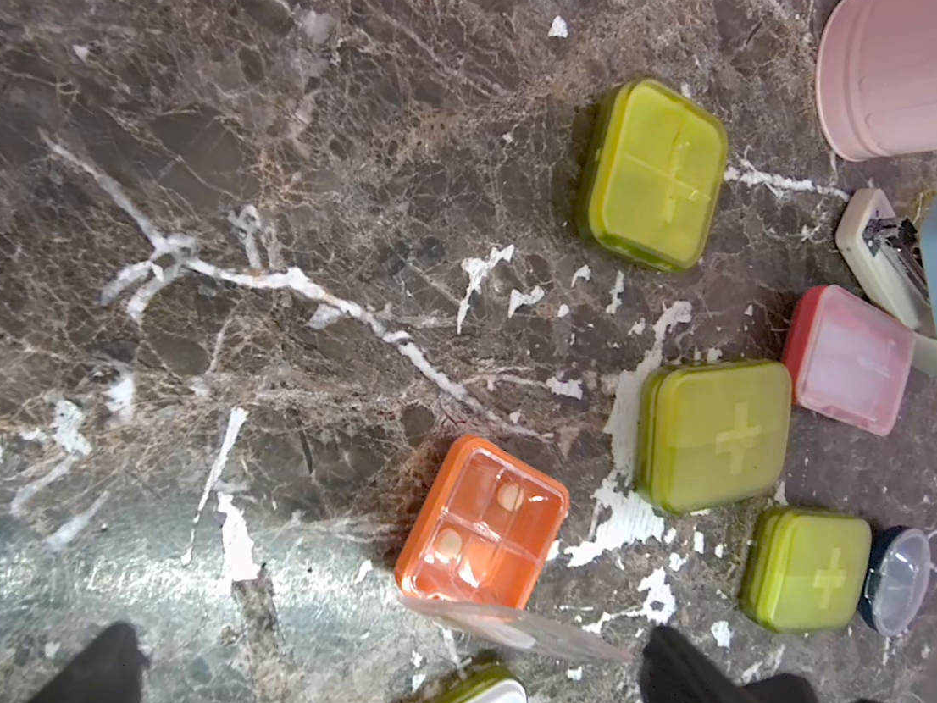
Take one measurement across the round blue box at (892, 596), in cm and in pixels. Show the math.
Physical size ≈ 7.4 cm
Opposite edges: (884, 635), (909, 527)
Apparent size = √((909 − 884)² + (635 − 527)²) = 111 px
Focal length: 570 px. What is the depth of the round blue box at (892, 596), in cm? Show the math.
Distance from the camera = focal length × physical size ÷ apparent size = 570 × 7.4 ÷ 111 = 38.0 cm
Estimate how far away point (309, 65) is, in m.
0.20
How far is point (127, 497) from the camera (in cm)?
19.3
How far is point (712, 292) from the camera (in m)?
0.31
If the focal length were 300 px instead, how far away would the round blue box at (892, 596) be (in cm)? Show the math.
Distance from the camera = focal length × physical size ÷ apparent size = 300 × 7.4 ÷ 111 = 20.0 cm
